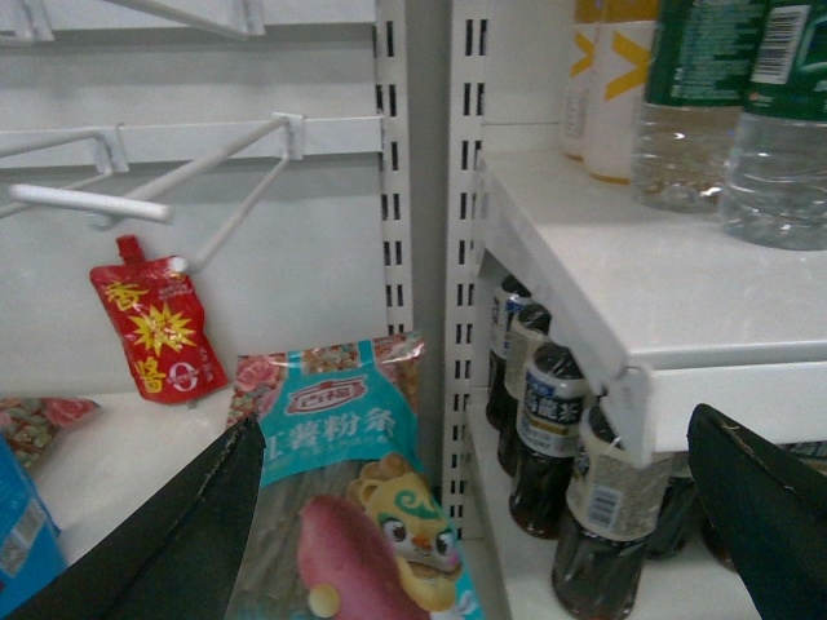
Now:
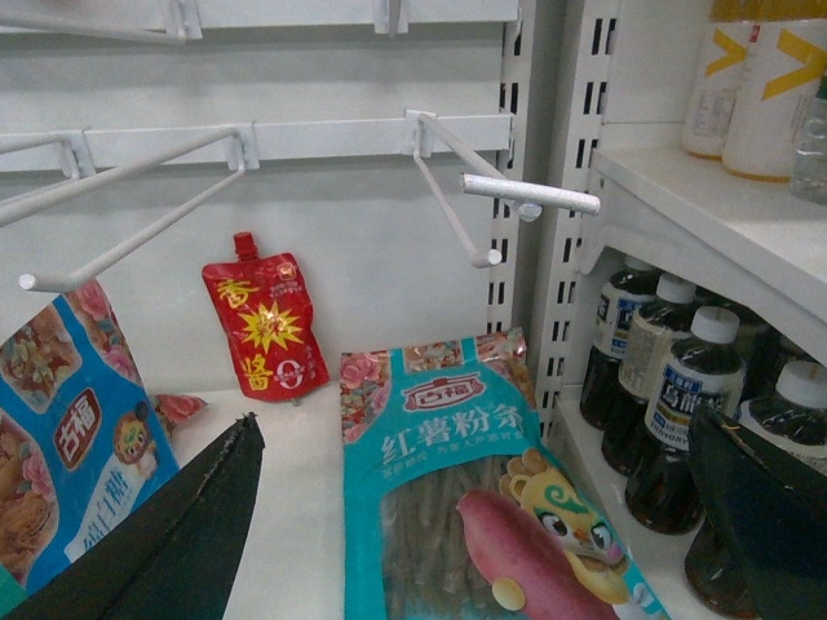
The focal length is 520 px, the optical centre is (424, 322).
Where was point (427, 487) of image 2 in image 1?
[282, 491]
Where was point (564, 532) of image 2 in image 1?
[401, 538]
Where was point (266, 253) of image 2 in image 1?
[153, 256]
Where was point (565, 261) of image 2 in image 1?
[461, 263]
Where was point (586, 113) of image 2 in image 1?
[466, 114]
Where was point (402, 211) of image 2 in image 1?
[287, 213]
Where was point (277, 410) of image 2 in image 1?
[171, 412]
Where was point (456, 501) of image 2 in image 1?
[302, 506]
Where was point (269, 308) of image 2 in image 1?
[160, 310]
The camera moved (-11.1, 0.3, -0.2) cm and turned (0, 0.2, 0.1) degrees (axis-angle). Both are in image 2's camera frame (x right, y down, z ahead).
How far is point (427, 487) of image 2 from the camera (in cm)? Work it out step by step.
Match in image 1: (282, 491)
Lens distortion: small
Corrected for the turn = (282, 491) rotated by (0, -0.2, -0.1) degrees = (280, 491)
Shift in x = 280 - 427 = -147 px
Pixels from centre = 280 - 424 = -144 px
Depth = (focal length × move right - pixels from centre × move ahead) / shift = (520 × (-11.1) - (-144) × (-0.2)) / (-147) = (-5772 - 28.8) / (-147) = -5800.8 / (-147) = 39.5 cm
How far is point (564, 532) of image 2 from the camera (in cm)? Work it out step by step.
Match in image 1: (401, 538)
Lens distortion: small
Corrected for the turn = (401, 538) rotated by (0, -0.2, -0.1) degrees = (400, 538)
Shift in x = 400 - 564 = -164 px
Pixels from centre = 400 - 424 = -24 px
Depth = (focal length × move right - pixels from centre × move ahead) / shift = (520 × (-11.1) - (-24) × (-0.2)) / (-164) = (-5772 - 4.8) / (-164) = -5776.8 / (-164) = 35.2 cm
